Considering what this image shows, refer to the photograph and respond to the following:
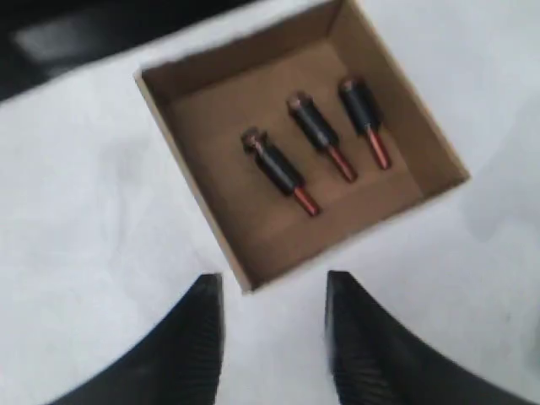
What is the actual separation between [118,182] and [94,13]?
0.473 ft

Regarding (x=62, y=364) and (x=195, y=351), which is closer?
(x=195, y=351)

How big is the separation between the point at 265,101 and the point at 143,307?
173 mm

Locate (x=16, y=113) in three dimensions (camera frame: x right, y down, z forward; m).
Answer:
(-0.183, -0.051, 0.303)

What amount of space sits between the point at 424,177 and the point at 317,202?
0.081m

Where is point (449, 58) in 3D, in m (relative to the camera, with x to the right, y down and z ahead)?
(0.149, -0.105, 0.351)

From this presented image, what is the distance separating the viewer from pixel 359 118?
1.046 ft

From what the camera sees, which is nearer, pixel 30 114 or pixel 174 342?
pixel 174 342

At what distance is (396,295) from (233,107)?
0.182 metres

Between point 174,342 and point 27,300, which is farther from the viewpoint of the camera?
point 27,300

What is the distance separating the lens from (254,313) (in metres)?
0.279

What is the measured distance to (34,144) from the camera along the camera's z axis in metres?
0.298

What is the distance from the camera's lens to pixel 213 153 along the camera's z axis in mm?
310

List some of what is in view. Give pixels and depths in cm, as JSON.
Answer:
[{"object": "small open brown cardboard box", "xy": [229, 126], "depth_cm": 31.7}]

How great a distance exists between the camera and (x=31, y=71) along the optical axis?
1.032 ft

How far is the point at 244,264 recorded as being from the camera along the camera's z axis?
28.9cm

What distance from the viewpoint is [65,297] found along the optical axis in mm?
271

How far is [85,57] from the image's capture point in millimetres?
322
